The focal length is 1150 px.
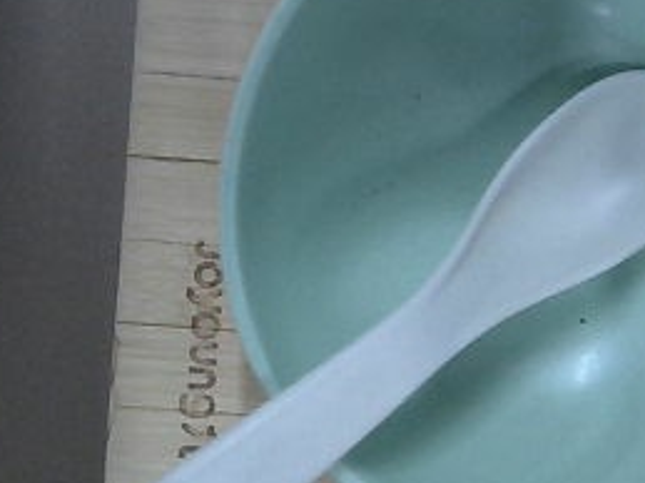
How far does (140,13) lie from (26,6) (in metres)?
0.037

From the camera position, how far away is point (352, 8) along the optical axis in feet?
0.712

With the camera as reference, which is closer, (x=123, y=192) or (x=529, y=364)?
(x=529, y=364)

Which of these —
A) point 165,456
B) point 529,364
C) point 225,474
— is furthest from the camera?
point 165,456

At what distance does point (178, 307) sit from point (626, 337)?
0.118 meters

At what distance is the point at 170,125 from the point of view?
1.017 feet

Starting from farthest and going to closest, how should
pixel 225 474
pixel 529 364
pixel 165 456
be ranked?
pixel 165 456 → pixel 529 364 → pixel 225 474

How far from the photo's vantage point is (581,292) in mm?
259

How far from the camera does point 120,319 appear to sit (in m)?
0.308

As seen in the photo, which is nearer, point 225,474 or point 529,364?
point 225,474

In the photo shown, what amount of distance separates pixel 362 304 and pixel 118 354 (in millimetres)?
91

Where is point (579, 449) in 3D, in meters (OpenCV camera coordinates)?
(0.056, 0.045, 0.247)

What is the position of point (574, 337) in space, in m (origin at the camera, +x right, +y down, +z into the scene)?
(0.057, 0.022, 0.260)

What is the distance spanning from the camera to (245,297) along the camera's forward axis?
8.16 inches

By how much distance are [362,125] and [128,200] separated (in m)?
0.090

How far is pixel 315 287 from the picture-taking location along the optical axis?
23.5 centimetres

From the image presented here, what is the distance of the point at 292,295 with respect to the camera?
0.226m

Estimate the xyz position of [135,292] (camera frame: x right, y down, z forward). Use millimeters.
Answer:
(-50, 14, 308)

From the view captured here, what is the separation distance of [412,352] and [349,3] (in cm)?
6.6

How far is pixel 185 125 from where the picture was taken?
1.017 ft

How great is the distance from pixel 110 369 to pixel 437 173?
0.116 meters

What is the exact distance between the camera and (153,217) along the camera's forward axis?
0.309 m

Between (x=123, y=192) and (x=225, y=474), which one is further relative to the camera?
(x=123, y=192)
